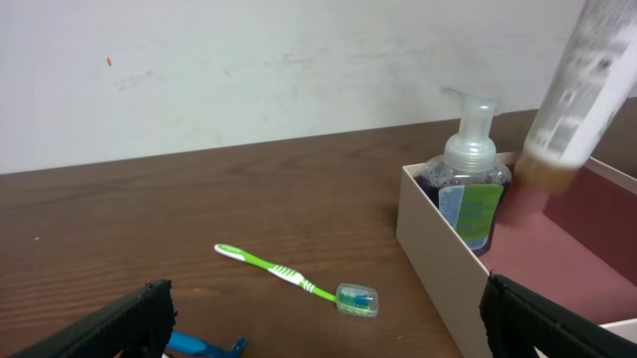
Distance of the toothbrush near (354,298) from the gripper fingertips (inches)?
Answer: 7.8in
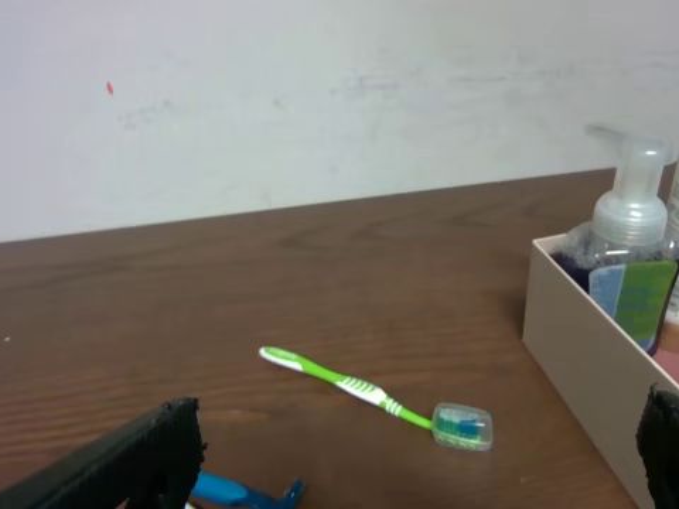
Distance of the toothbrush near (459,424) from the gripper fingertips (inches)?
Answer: 7.7in
